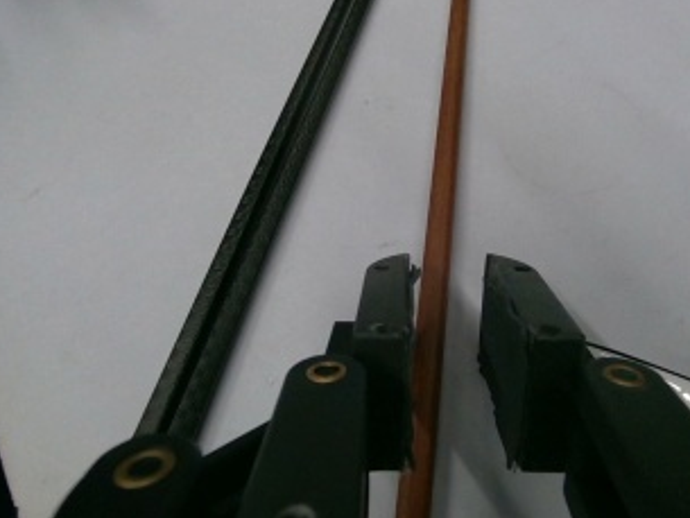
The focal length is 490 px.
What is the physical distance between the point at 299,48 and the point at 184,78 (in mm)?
40

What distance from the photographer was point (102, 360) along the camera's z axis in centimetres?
13.5

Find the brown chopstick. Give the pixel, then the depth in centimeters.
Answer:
[442, 211], 12.7 centimeters

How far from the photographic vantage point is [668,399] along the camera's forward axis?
5.8cm

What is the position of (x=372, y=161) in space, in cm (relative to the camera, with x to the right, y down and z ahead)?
(0.8, -2.8, 14.0)

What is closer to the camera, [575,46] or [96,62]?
[575,46]

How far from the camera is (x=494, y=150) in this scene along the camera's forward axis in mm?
133

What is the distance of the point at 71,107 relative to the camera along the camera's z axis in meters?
0.178

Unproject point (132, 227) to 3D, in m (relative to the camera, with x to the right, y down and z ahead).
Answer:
(-0.061, -0.009, 0.151)

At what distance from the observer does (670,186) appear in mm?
117

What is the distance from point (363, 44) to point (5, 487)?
0.157 metres

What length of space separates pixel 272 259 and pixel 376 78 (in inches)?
2.58

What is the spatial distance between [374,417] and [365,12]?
140mm

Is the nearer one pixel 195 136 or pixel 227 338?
pixel 227 338

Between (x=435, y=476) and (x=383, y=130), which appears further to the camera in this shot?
(x=383, y=130)

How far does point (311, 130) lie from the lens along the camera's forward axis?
0.147 m

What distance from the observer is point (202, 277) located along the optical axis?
138mm

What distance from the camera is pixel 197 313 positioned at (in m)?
0.132
